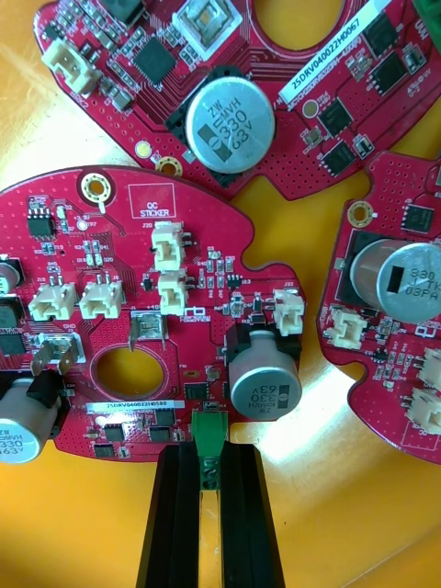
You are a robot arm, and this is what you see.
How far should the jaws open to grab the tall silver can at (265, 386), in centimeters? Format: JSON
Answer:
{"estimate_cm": 1.5}
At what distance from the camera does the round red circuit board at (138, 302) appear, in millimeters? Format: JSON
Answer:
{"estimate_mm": 87}
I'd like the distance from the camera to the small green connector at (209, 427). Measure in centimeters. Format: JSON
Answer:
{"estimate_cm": 9.5}
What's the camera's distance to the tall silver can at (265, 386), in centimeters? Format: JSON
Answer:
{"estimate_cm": 7.8}
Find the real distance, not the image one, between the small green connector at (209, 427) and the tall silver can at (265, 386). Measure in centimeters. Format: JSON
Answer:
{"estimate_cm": 2.6}
